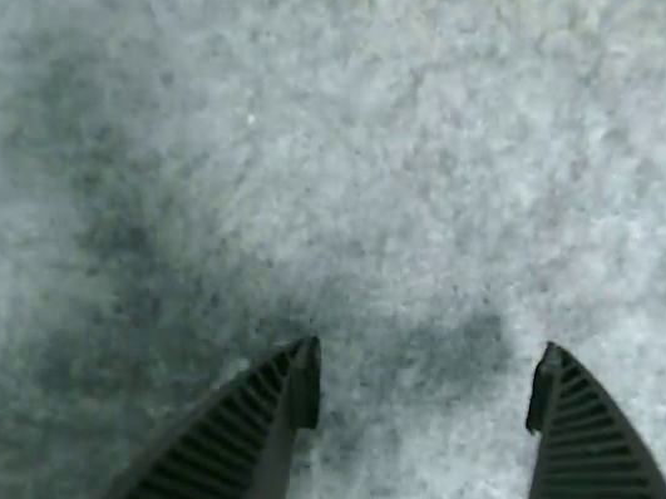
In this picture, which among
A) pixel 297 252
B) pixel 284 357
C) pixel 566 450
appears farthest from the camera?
pixel 297 252

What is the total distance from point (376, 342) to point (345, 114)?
0.183 ft

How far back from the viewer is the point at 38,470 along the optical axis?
133 millimetres

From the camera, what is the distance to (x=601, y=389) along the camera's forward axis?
98 mm

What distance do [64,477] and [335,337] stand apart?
6.9 cm

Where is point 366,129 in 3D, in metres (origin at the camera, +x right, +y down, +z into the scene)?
(0.008, -0.029, 0.138)

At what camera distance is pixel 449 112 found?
5.38 inches

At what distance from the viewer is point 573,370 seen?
4.16 inches

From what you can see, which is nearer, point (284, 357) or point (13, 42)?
point (284, 357)

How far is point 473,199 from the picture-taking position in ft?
0.437

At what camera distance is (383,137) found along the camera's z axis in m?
0.137

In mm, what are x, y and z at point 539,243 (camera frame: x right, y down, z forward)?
(49, -1, 130)

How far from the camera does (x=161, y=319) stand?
135 millimetres

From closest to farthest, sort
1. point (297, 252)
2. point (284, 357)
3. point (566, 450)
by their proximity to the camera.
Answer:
point (566, 450) → point (284, 357) → point (297, 252)

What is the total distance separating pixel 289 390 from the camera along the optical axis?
108 mm

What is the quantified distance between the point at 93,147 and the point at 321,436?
89 mm

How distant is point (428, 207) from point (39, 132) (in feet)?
0.321

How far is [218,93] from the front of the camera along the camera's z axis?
0.142m

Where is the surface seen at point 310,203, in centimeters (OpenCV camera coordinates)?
(-0.5, -1.1, 13.6)

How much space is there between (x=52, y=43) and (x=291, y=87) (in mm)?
63

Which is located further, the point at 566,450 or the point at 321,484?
the point at 321,484

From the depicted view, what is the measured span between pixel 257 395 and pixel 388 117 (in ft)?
0.238
